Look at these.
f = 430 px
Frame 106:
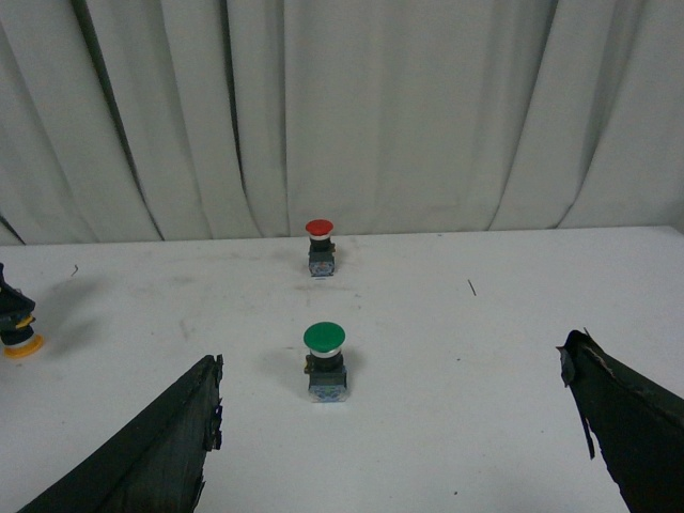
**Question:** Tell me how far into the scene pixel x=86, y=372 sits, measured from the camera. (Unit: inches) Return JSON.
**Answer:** {"estimate_in": 18.2}

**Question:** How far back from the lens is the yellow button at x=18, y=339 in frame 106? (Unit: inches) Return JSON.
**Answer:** {"estimate_in": 18.8}

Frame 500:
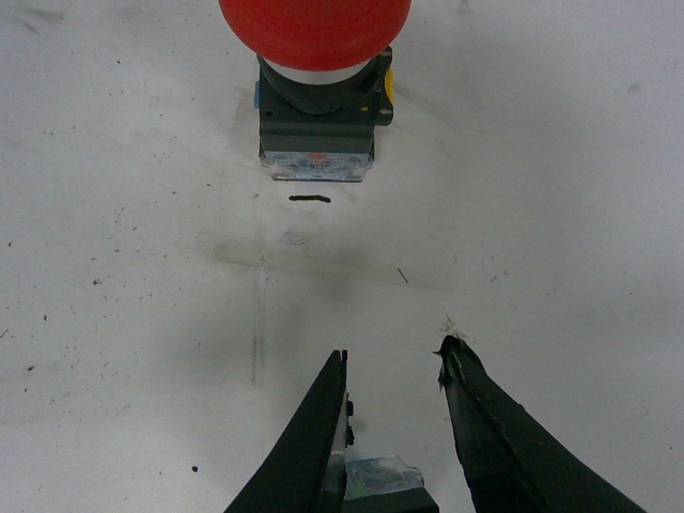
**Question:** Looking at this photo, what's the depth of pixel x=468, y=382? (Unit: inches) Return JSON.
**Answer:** {"estimate_in": 3.3}

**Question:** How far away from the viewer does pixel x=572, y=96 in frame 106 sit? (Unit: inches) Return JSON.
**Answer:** {"estimate_in": 22.4}

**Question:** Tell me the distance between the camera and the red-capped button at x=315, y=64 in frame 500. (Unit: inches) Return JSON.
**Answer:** {"estimate_in": 3.2}

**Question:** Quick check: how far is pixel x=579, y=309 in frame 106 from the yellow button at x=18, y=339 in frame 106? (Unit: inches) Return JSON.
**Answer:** {"estimate_in": 26.4}

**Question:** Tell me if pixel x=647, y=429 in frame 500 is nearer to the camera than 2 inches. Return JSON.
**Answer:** {"estimate": false}

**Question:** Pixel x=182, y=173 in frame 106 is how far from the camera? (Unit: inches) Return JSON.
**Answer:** {"estimate_in": 24.9}

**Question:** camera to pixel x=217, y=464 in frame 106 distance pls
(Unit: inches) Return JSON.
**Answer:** {"estimate_in": 14.4}

